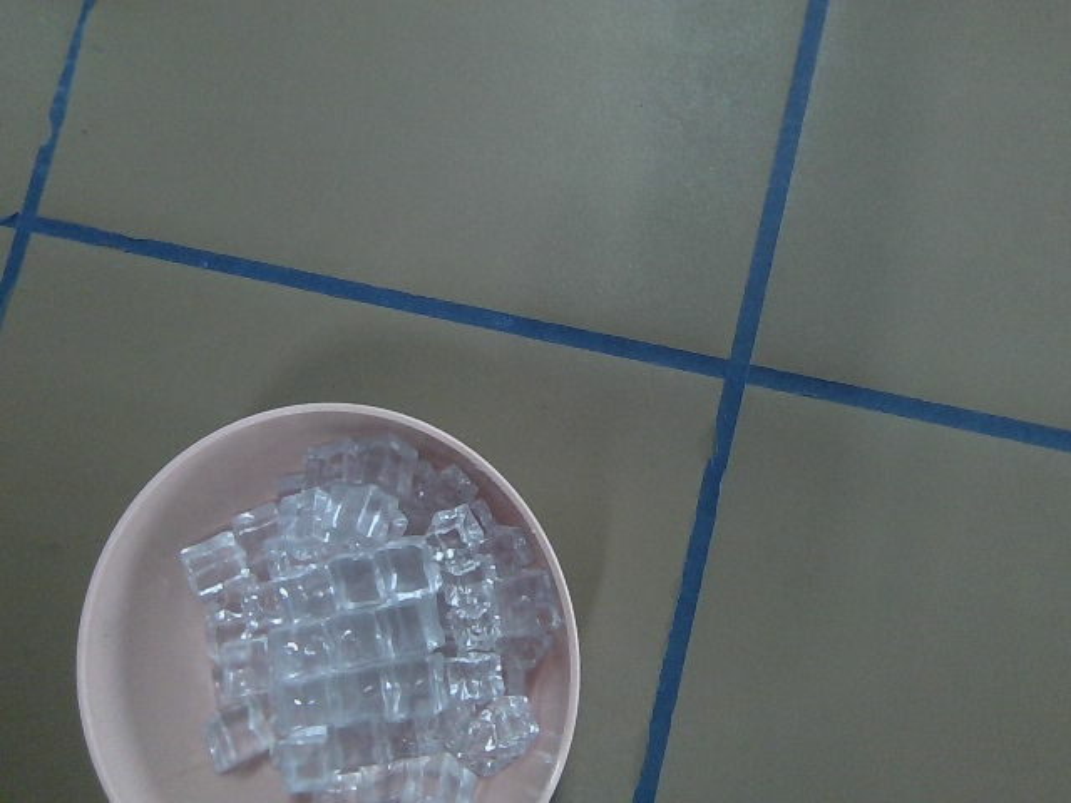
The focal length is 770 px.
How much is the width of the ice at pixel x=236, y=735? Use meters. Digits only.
0.029
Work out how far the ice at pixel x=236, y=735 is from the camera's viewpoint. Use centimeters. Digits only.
34.4
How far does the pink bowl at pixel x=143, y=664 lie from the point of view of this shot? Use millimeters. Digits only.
337
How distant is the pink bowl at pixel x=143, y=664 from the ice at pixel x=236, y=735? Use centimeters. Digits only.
5.1
